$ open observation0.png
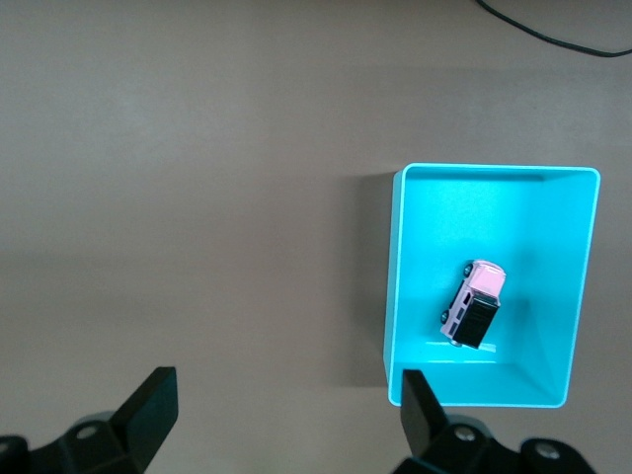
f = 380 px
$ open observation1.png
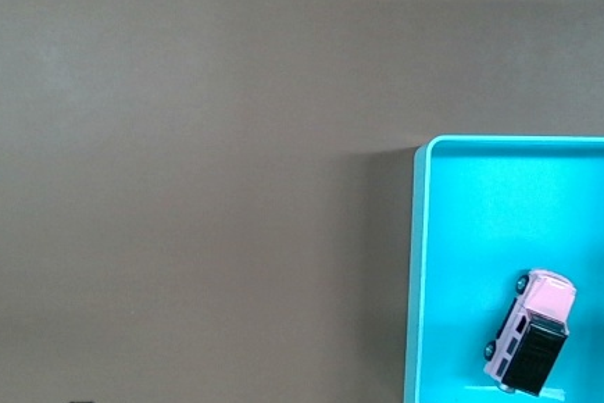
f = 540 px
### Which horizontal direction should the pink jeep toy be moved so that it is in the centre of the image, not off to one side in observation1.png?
Left.

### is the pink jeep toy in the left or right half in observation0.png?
Right.

